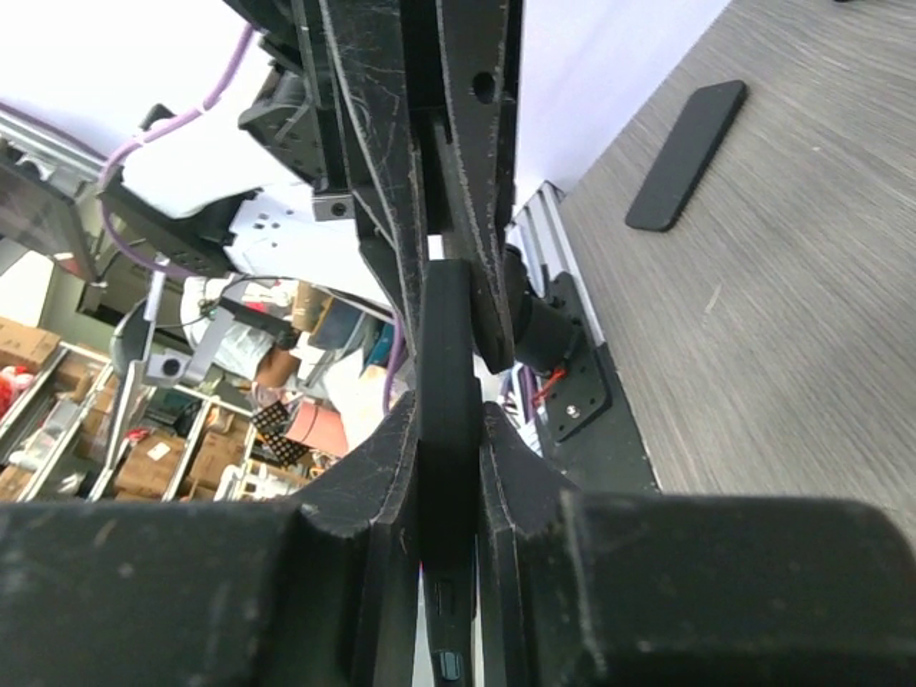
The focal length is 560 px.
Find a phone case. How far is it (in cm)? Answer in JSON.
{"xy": [687, 136], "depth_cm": 52.0}
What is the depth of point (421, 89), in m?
0.17
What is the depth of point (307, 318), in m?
0.94
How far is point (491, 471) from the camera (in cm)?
9.2
